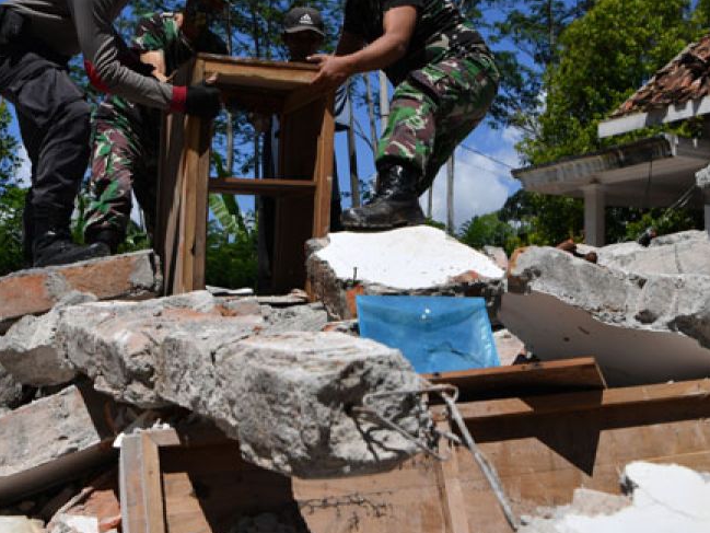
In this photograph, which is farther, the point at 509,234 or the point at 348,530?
the point at 509,234

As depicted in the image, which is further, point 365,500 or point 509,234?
point 509,234

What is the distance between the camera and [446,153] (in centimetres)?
462

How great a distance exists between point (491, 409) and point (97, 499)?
153 cm

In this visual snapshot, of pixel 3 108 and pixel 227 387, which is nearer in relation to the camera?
pixel 227 387

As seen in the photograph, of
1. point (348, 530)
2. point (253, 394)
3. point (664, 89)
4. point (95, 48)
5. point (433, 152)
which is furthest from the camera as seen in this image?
point (664, 89)

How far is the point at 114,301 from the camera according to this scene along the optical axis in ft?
12.6

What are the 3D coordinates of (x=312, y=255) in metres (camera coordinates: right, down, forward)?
(-0.20, -0.05, 3.86)

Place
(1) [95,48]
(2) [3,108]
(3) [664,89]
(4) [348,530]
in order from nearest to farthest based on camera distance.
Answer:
(4) [348,530], (1) [95,48], (3) [664,89], (2) [3,108]

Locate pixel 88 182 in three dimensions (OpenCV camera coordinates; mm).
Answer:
(-1475, -465, 4554)

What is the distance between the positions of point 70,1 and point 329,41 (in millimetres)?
15598

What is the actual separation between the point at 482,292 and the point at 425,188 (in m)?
1.02

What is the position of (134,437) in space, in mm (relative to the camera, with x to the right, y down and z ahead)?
(-755, 583, 2806)

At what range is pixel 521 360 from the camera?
12.5 ft

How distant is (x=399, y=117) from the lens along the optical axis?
13.9 ft

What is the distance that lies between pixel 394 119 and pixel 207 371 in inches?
93.5

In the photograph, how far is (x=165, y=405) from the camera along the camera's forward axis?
2.77m

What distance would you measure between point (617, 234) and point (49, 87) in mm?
11783

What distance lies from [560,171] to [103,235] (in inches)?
327

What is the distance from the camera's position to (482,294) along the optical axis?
144 inches

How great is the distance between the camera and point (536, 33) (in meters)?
23.4

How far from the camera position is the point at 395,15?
4.09 metres

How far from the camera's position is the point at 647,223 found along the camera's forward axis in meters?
13.0
